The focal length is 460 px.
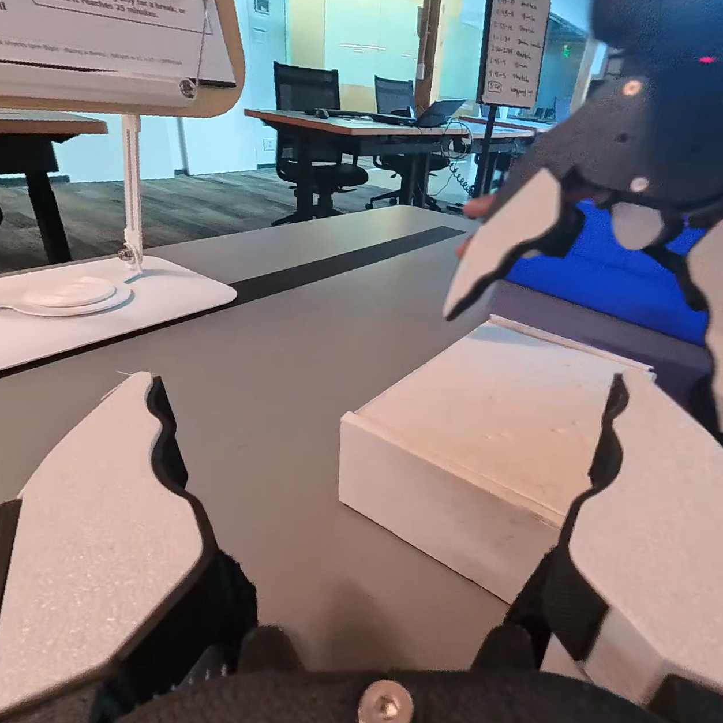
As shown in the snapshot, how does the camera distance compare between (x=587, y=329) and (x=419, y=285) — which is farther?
(x=419, y=285)

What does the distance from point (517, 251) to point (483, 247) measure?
0.72 inches

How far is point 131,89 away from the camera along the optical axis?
0.346 m

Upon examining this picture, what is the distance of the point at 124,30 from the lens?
1.152 ft

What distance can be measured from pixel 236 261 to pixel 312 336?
0.203m

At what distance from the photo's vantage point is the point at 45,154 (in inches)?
57.26

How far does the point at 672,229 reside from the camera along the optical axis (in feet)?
0.725

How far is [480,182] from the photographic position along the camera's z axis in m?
1.788

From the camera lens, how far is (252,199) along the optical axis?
4.281 metres

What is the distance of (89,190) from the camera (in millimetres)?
4100

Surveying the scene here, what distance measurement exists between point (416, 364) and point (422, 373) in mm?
122

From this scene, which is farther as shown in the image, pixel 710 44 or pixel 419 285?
pixel 419 285

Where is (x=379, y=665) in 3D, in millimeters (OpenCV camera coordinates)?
(7, 108, 158)

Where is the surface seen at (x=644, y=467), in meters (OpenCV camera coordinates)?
(0.053, 0.020, 0.081)

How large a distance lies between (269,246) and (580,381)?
1.495 ft

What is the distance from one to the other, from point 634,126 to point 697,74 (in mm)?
27

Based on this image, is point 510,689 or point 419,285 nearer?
point 510,689

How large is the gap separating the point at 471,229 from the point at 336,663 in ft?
2.358

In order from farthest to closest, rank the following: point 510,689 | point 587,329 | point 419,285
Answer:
point 419,285
point 587,329
point 510,689

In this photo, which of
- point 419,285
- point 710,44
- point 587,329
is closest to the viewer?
point 710,44

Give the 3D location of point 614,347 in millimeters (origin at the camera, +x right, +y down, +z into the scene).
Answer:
(231, -12, 408)

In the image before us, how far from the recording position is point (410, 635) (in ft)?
0.549

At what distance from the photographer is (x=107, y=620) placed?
62 mm
